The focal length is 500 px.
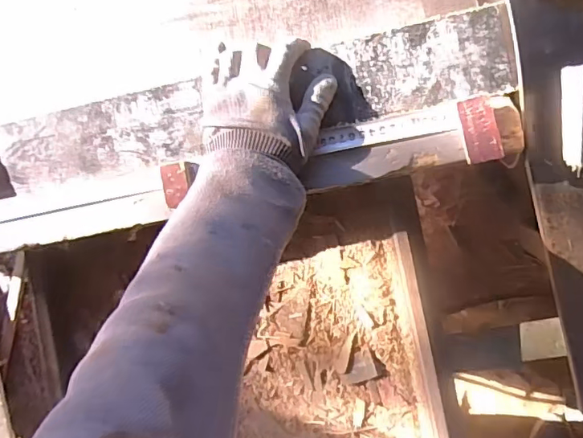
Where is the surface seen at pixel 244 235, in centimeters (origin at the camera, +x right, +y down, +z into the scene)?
(-3.6, 1.2, 39.7)

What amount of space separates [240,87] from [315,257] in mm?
240

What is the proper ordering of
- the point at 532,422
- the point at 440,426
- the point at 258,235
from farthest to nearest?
the point at 532,422 → the point at 440,426 → the point at 258,235

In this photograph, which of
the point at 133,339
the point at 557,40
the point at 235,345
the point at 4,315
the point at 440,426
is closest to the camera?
the point at 133,339

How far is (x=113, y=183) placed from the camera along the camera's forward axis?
557 mm

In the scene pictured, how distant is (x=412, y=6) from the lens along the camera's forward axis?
50.7 centimetres

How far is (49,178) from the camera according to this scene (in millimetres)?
574

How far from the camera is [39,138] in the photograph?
56.9 centimetres

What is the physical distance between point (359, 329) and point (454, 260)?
404 millimetres

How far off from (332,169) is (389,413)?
308mm

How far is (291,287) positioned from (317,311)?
4.3 cm

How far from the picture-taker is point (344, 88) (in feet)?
1.589

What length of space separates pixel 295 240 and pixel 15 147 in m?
0.335

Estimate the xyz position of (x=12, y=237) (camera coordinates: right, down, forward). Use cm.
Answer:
(-30.9, 1.8, 58.6)

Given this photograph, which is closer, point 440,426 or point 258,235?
point 258,235

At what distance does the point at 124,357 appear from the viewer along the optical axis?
28.4 cm

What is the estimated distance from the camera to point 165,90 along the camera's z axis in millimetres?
526

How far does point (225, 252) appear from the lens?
0.379m

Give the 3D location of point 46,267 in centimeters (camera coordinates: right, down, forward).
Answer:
(-30.8, 5.8, 66.4)

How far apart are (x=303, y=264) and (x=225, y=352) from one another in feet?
0.969

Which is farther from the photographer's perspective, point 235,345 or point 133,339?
point 235,345

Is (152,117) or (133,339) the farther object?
(152,117)

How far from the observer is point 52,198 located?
0.573m
